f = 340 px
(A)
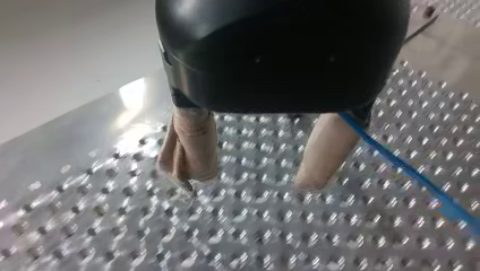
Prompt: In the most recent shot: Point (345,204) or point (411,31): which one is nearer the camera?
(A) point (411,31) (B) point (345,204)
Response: (B) point (345,204)

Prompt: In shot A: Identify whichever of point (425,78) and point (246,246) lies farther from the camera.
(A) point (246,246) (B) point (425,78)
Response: (B) point (425,78)

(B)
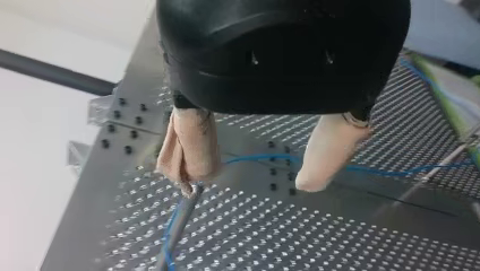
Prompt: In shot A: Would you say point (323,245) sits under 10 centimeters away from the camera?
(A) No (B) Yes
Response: (A) No

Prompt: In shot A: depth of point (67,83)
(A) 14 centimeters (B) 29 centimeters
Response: (B) 29 centimeters

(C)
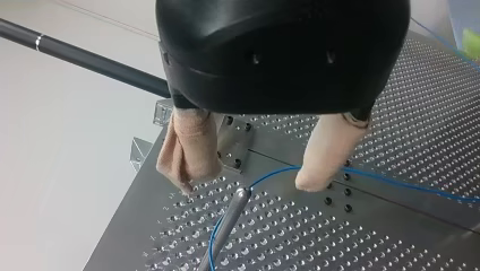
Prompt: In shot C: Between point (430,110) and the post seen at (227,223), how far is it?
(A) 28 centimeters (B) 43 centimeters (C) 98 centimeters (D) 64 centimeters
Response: (D) 64 centimeters

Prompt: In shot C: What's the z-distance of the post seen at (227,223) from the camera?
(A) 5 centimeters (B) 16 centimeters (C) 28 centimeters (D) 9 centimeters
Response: (C) 28 centimeters

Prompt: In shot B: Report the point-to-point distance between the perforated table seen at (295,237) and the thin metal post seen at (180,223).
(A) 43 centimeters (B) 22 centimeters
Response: (B) 22 centimeters

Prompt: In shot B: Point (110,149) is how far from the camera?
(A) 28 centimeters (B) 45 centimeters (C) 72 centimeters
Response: (B) 45 centimeters

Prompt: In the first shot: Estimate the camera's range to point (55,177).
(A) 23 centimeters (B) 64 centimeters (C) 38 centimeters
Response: (A) 23 centimeters

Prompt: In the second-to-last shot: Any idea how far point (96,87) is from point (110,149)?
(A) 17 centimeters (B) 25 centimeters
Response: (A) 17 centimeters

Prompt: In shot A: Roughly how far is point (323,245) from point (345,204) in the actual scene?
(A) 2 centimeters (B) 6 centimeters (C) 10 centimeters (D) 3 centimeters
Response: (D) 3 centimeters

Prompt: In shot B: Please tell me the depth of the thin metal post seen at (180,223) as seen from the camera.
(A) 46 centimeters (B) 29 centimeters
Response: (B) 29 centimeters

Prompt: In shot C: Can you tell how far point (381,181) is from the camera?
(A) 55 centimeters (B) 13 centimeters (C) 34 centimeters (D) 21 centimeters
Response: (A) 55 centimeters

